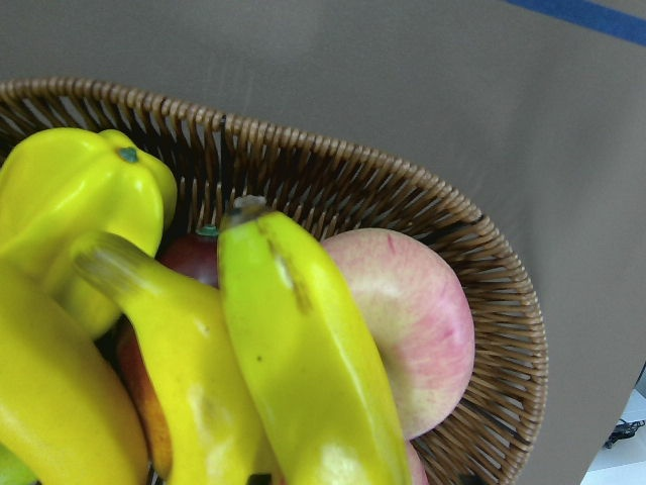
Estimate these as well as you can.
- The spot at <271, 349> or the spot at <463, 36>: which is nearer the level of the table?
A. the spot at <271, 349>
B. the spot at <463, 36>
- B
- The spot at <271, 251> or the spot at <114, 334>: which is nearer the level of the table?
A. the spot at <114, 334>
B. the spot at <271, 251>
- A
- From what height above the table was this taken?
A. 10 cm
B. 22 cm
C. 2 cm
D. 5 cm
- B
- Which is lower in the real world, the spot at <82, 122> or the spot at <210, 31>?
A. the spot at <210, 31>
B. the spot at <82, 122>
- A
